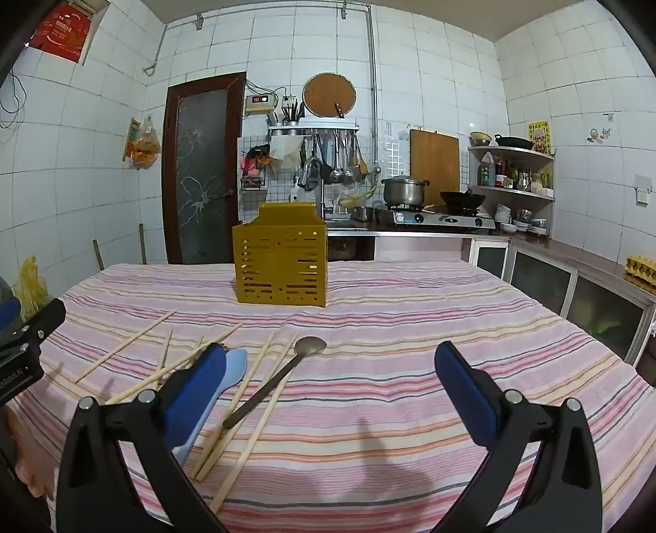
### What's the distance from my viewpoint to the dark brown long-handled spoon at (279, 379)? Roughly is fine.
~0.23 m.

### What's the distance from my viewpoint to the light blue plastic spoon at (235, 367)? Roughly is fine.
~0.24 m.

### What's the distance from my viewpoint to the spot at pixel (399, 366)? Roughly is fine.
~0.25 m.

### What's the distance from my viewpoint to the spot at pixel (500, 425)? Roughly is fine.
~0.05 m.

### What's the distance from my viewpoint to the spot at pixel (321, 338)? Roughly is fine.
~0.31 m.

